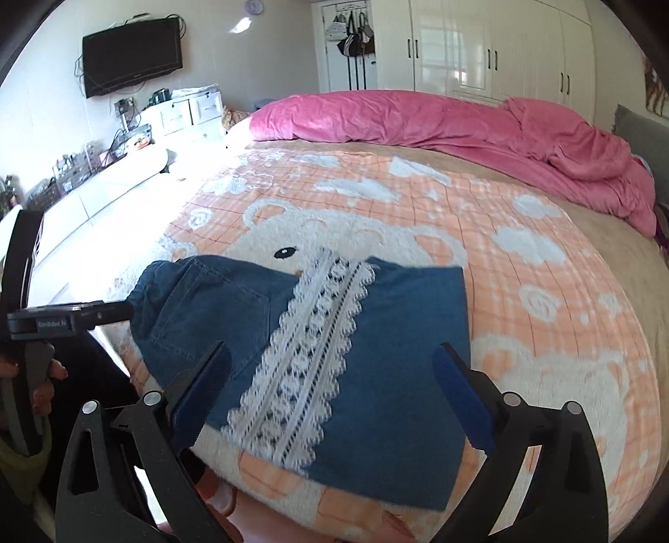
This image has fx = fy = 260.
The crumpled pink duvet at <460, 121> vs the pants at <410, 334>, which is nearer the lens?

The pants.

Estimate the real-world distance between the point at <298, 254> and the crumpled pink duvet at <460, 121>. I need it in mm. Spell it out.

Seven hundred eighteen millimetres.

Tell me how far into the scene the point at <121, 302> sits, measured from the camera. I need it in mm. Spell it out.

One hundred eighty-three millimetres.

